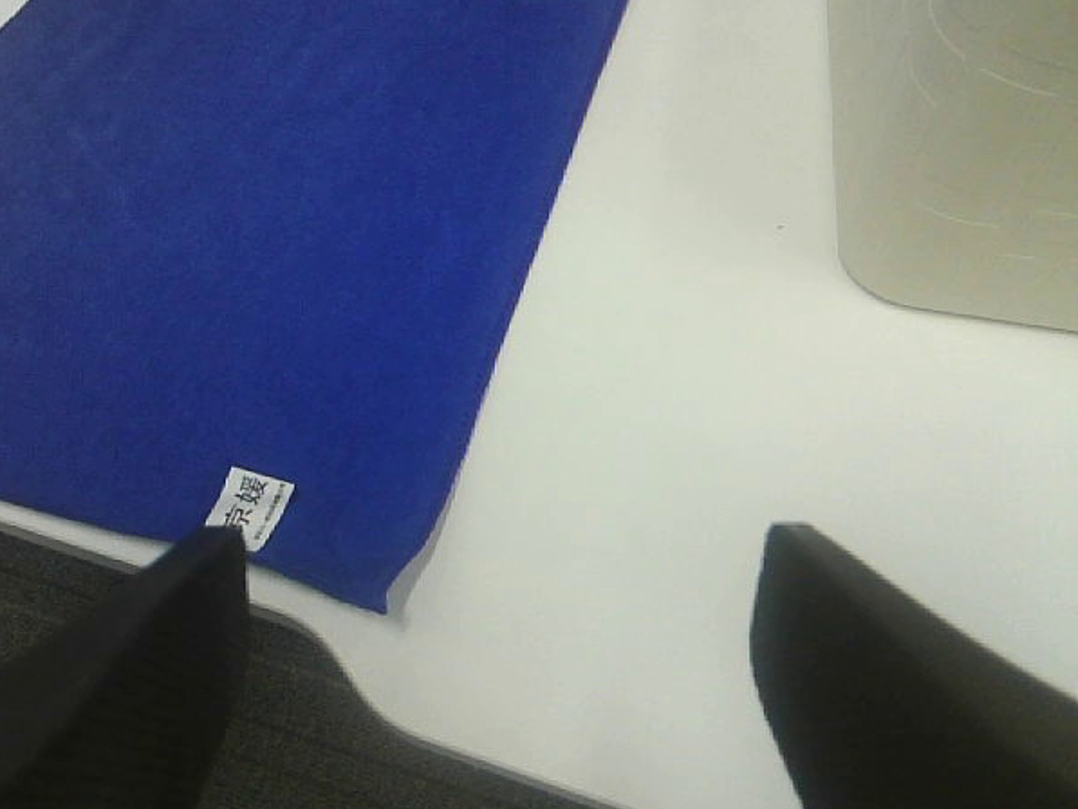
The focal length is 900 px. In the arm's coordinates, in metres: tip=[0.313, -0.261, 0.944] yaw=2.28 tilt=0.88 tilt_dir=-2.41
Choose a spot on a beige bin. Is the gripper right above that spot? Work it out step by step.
Beige bin: pixel (952, 44)
Going straight down, the gripper lands at: (502, 755)
Offset right in the picture ≈ 0.161 m
Offset up in the picture ≈ 0.220 m
Picture right, in the arm's axes = (cos(yaw), sin(yaw)) = (cos(2.28), sin(2.28)) = (-0.651, 0.759)
Picture up, in the arm's axes = (-sin(yaw), cos(yaw)) = (-0.759, -0.651)
Move = offset right × picture right + offset up × picture up = 0.161 × (-0.651, 0.759) + 0.220 × (-0.759, -0.651) = (-0.272, -0.021) m
New position = tip + move = (0.313, -0.261) + (-0.272, -0.021) = (0.041, -0.282) m
Distance to move = √((-0.272)² + (-0.021)²) = 0.273 m
Lined up (within 0.02 m)? 0.273 ≥ 0.02, so no
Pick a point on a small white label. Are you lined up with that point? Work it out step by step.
Small white label: pixel (253, 499)
Going straight down, the gripper lands at: (502, 755)
Offset right in the picture ≈ -0.095 m
Offset up in the picture ≈ 0.092 m
Picture right, in the arm's axes = (cos(yaw), sin(yaw)) = (cos(2.28), sin(2.28)) = (-0.651, 0.759)
Picture up, in the arm's axes = (-sin(yaw), cos(yaw)) = (-0.759, -0.651)
Move = offset right × picture right + offset up × picture up = -0.095 × (-0.651, 0.759) + 0.092 × (-0.759, -0.651) = (-0.008, -0.132) m
New position = tip + move = (0.313, -0.261) + (-0.008, -0.132) = (0.305, -0.393) m
Distance to move = √((-0.008)² + (-0.132)²) = 0.132 m
Lined up (within 0.02 m)? 0.132 ≥ 0.02, so no
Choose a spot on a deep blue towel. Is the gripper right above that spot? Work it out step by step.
Deep blue towel: pixel (241, 188)
Going straight down, the gripper lands at: (502, 755)
Offset right in the picture ≈ -0.124 m
Offset up in the picture ≈ 0.254 m
Picture right, in the arm's axes = (cos(yaw), sin(yaw)) = (cos(2.28), sin(2.28)) = (-0.651, 0.759)
Picture up, in the arm's axes = (-sin(yaw), cos(yaw)) = (-0.759, -0.651)
Move = offset right × picture right + offset up × picture up = -0.124 × (-0.651, 0.759) + 0.254 × (-0.759, -0.651) = (-0.112, -0.259) m
New position = tip + move = (0.313, -0.261) + (-0.112, -0.259) = (0.201, -0.520) m
Distance to move = √((-0.112)² + (-0.259)²) = 0.282 m
Lined up (within 0.02 m)? 0.282 ≥ 0.02, so no
